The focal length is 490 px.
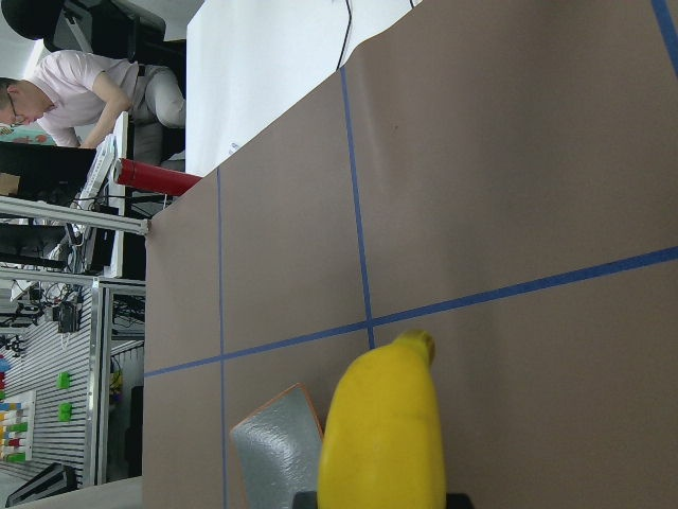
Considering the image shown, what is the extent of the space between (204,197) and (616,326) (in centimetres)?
86.4

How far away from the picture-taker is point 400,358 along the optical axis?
6.55 inches

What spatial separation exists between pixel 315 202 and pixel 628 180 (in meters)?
0.450

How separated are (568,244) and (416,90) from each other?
0.950ft

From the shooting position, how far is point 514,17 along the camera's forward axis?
53.6cm

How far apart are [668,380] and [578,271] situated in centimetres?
11.3

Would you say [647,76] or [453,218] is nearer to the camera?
[647,76]

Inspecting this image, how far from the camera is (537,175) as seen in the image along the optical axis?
0.494m

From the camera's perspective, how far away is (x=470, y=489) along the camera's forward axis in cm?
50.9

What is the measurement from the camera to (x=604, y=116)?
0.452 meters

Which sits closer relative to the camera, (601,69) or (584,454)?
(584,454)

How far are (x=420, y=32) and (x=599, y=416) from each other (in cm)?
49.8

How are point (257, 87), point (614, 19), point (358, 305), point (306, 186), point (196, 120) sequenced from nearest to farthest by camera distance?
point (614, 19)
point (358, 305)
point (306, 186)
point (257, 87)
point (196, 120)

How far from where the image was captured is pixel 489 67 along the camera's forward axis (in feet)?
1.812

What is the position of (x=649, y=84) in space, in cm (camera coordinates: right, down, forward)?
(27.2, -14.7, 42.5)

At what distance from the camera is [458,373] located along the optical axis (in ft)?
1.764

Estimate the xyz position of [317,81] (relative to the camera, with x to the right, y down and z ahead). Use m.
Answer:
(-0.045, -0.349, 0.994)

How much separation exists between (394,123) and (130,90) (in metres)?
1.977

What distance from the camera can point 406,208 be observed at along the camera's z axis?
62.3 centimetres

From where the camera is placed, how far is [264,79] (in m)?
1.155

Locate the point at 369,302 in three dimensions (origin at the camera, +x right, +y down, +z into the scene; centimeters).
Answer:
(4.0, 6.7, 65.4)

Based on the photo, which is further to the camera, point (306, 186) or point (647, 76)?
point (306, 186)

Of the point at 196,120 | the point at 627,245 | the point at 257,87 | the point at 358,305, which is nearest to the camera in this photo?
the point at 627,245
